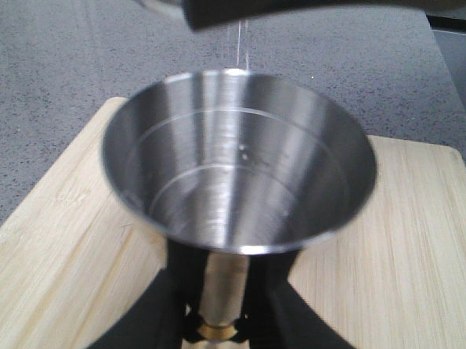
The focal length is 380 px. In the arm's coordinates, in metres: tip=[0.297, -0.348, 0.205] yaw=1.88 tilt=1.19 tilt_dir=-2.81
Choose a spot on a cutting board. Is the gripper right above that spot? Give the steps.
Cutting board: at (71, 260)
Where the gripper would land: (219, 281)
Error right in the picture ≈ -0.078 m
Error up in the picture ≈ 0.055 m
Picture right, in the arm's axes = (cos(yaw), sin(yaw)) = (cos(1.88), sin(1.88)) = (-0.304, 0.953)
Picture up, in the arm's axes = (-sin(yaw), cos(yaw)) = (-0.953, -0.304)
Move = error right · picture right + error up · picture up = -0.078 · (-0.304, 0.953) + 0.055 · (-0.953, -0.304) = (-0.029, -0.091) m
Target = tip + move = (0.297, -0.348) + (-0.029, -0.091) = (0.268, -0.439) m
Distance to move = √((-0.029)² + (-0.091)²) = 0.096 m
Lined up (within 0.02 m)? 0.096 ≥ 0.02, so no
